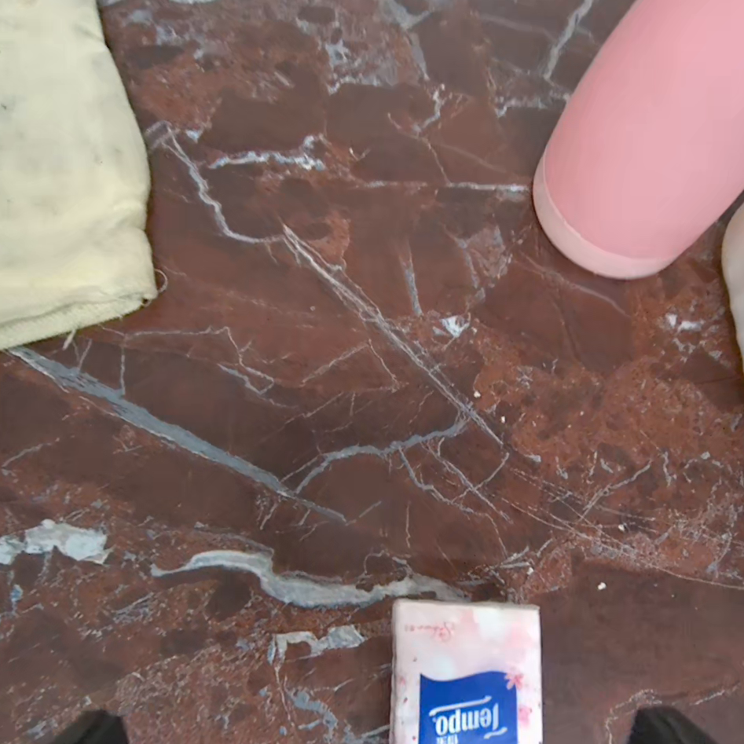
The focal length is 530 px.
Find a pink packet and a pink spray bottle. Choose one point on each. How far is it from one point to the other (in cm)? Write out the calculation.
Pink packet: at (466, 683), depth ≈ 17.7 cm
Pink spray bottle: at (686, 104), depth ≈ 18.1 cm
Difference in the image plane ≈ 20.0 cm
Depth difference = 18.1 − 17.7 = 0.4 cm
Distance = √(difference in the image plane² + depth difference²) = √(20.0² + 0.4²) = 20.0 cm
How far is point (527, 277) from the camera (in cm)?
25.6
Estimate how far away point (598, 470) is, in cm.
23.4
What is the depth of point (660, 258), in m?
0.245
